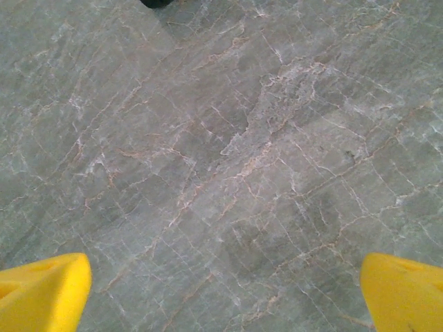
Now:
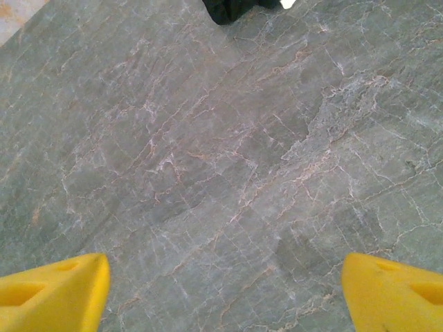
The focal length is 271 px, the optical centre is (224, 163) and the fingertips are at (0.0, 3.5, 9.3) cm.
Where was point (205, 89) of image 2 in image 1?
[137, 80]
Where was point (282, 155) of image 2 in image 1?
[221, 150]
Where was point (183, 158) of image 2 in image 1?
[115, 158]
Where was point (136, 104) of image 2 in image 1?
[61, 99]
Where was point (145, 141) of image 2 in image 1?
[71, 141]
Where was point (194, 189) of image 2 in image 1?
[128, 193]
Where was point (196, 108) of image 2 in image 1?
[128, 102]
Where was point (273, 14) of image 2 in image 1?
out of view
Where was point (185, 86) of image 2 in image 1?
[116, 77]
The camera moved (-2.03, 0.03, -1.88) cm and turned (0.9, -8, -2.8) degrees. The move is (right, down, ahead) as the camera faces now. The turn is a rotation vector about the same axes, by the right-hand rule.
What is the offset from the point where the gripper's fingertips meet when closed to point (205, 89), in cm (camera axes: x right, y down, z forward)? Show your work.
Same point in image 1: (137, 80)
Lens distortion: small
Corrected for the turn = (137, 80) rotated by (-0.9, 8, 2.8) degrees = (181, 84)
Shift in x = 181 - 205 = -24 px
Pixels from centre = 181 - 224 = -43 px
Depth = (focal length · move right - pixels from centre · move ahead) / shift = (271 · (-2.03) - (-43) · (-1.88)) / (-24) = (-550.13 - 80.84) / (-24) = -630.97 / (-24) = 26.3 cm
Right of the camera = (x - centre x) · depth / focal length = (205 - 224) · 26.3 / 271 = -1.8 cm
Down from the camera = (y - centre y) · depth / focal length = (89 - 163) · 26.3 / 271 = -7.2 cm
From the fingertips = (right, down, depth) - fingertips = (-1.8, -7.2, 26.3) - (0.0, 3.5, 9.3) = (-1.8, -10.7, 17.0) cm
Between the fingers? no
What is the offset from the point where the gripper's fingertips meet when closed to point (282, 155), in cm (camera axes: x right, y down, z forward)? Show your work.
Same point in image 1: (221, 150)
Lens distortion: small
Corrected for the turn = (221, 150) rotated by (-0.9, 8, 2.8) degrees = (260, 155)
Shift in x = 260 - 282 = -22 px
Pixels from centre = 260 - 224 = 36 px
Depth = (focal length · move right - pixels from centre · move ahead) / shift = (271 · (-2.03) - 36 · (-1.88)) / (-22) = (-550.13 - (-67.68)) / (-22) = -482.45 / (-22) = 21.9 cm
Right of the camera = (x - centre x) · depth / focal length = (282 - 224) · 21.9 / 271 = 4.7 cm
Down from the camera = (y - centre y) · depth / focal length = (155 - 163) · 21.9 / 271 = -0.6 cm
From the fingertips = (right, down, depth) - fingertips = (4.7, -0.6, 21.9) - (0.0, 3.5, 9.3) = (4.7, -4.1, 12.6) cm
Between the fingers? no
